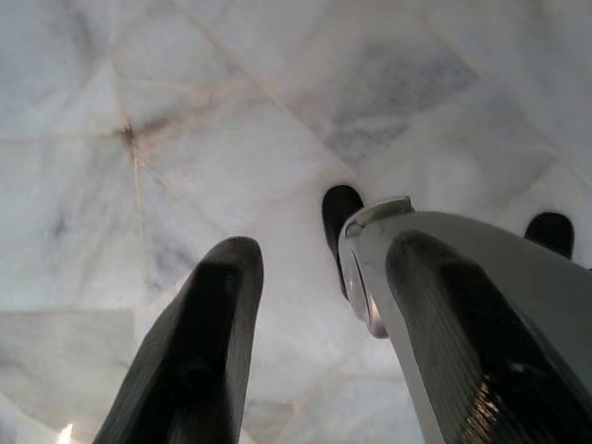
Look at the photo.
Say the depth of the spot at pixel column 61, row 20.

67.0 centimeters.

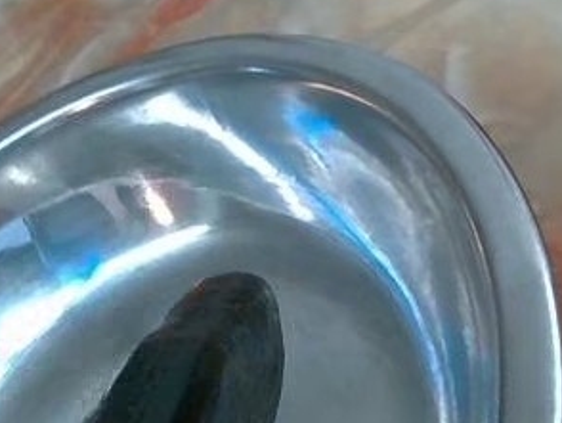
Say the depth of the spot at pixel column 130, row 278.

18.6 centimeters.

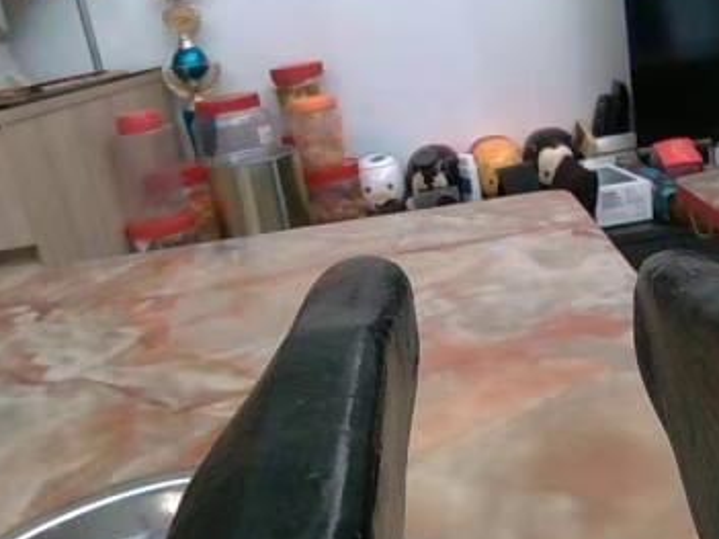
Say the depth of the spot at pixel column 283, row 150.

131.8 centimeters.

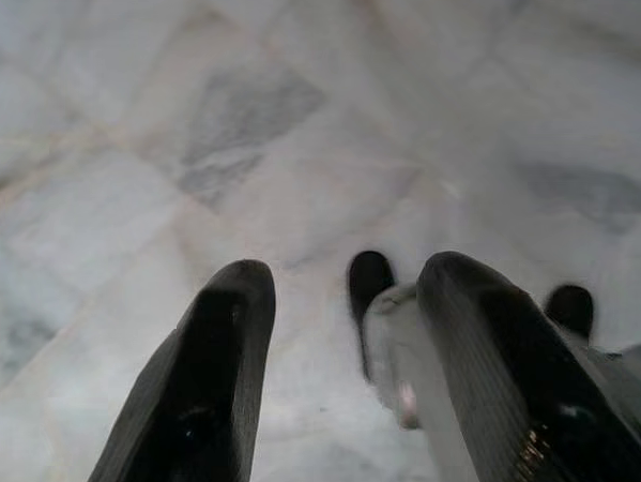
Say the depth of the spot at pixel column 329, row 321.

65.7 centimeters.

